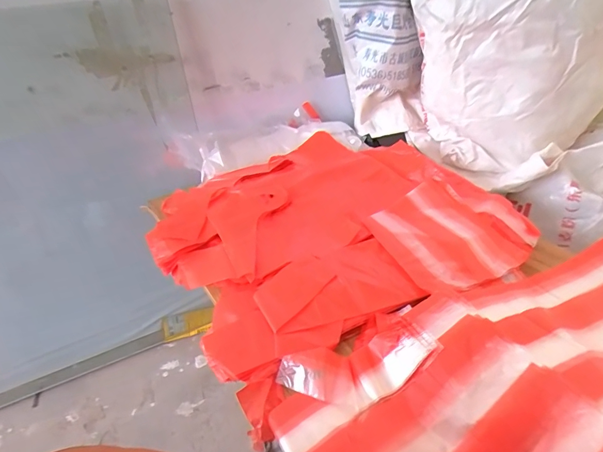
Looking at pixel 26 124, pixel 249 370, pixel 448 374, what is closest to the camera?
pixel 448 374

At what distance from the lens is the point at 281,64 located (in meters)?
0.782

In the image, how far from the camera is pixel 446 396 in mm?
373

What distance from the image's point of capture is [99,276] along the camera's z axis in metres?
0.974

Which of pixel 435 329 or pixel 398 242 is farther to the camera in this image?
pixel 398 242

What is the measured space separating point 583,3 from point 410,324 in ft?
1.949

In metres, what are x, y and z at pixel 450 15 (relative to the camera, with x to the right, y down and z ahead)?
(0.246, -0.348, 0.620)

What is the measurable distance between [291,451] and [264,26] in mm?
678

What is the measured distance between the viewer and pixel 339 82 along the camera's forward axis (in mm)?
889

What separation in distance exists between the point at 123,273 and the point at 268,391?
71.1cm

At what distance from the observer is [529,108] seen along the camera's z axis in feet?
2.244

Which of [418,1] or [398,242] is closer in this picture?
[398,242]

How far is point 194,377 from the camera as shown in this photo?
3.041ft

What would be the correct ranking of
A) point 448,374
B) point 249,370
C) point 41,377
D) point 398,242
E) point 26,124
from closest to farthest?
point 448,374 → point 249,370 → point 398,242 → point 26,124 → point 41,377

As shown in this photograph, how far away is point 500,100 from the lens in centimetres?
68.8

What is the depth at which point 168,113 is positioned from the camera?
30.66 inches

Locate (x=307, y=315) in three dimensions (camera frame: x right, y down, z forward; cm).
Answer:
(0.8, 11.1, 46.7)

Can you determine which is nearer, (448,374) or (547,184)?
(448,374)

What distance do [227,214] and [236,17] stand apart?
1.079ft

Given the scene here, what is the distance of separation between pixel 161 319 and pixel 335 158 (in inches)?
25.63

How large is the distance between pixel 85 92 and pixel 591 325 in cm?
83.6

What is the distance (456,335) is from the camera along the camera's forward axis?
15.49 inches

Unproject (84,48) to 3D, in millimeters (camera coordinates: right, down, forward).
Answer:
(-374, -306, 648)
